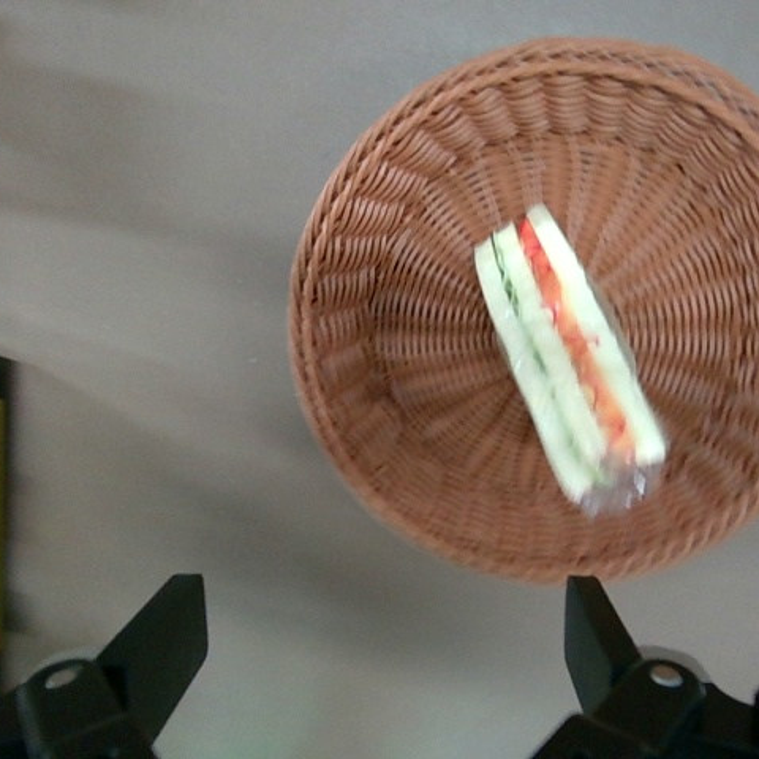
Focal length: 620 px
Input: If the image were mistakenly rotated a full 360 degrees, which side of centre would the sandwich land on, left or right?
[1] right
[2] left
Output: 1
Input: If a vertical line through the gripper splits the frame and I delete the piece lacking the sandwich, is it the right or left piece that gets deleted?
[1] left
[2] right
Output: 1
